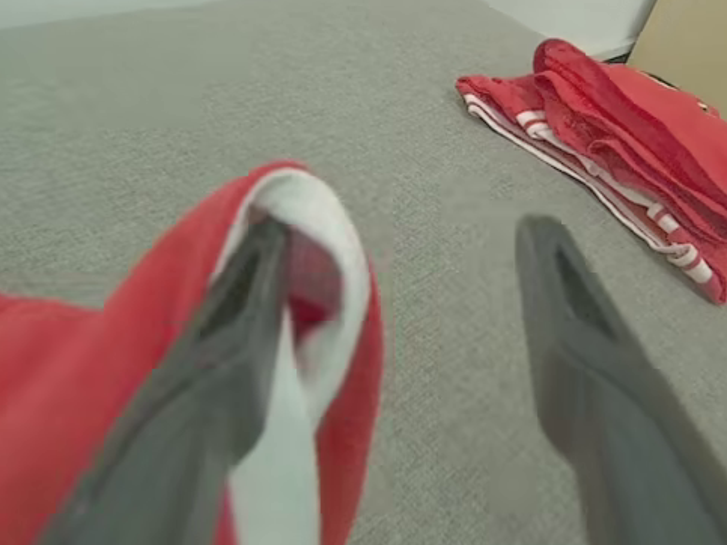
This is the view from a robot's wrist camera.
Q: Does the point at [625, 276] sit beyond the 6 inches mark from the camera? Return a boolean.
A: true
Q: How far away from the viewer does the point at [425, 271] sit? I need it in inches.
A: 11.8 inches
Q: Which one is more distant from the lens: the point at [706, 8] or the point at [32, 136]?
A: the point at [706, 8]
